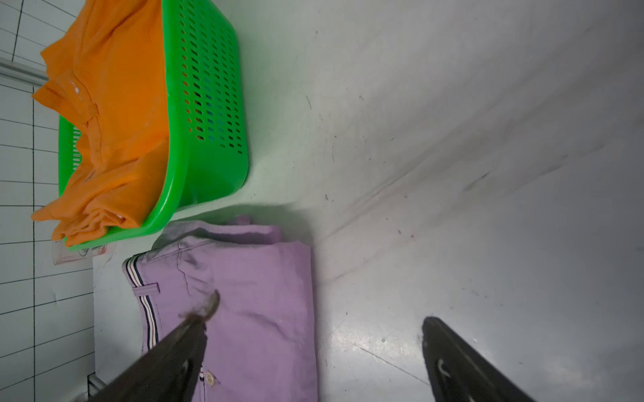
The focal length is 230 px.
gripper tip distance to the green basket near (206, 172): 166 mm
